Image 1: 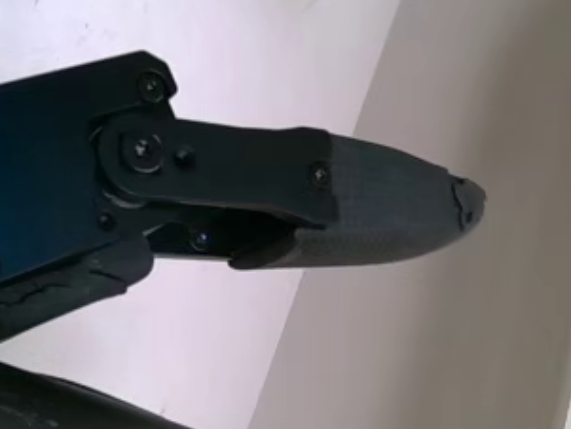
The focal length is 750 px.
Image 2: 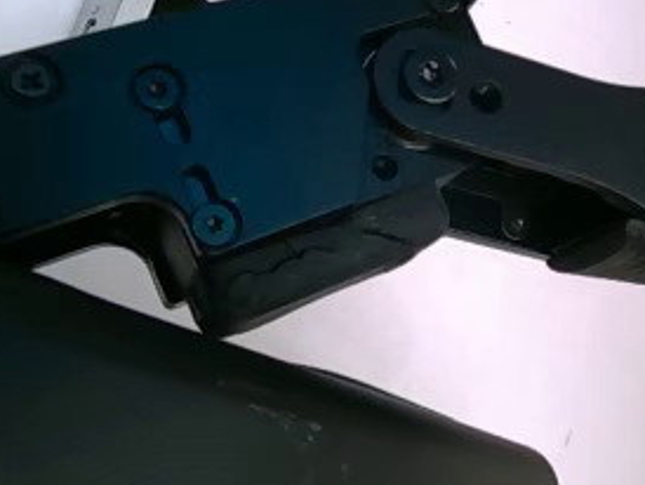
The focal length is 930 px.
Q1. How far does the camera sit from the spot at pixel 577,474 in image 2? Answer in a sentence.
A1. I'd say 49.7 cm.

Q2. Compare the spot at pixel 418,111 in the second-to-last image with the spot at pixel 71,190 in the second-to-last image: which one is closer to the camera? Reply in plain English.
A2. Going with the spot at pixel 71,190 in the second-to-last image.

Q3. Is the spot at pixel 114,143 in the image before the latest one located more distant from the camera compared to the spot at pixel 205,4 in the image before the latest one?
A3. No

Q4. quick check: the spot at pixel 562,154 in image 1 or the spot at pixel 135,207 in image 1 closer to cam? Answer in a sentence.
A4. That's the spot at pixel 135,207 in image 1.

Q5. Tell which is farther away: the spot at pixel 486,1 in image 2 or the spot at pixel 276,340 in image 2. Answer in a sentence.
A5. The spot at pixel 486,1 in image 2 sits farther back.

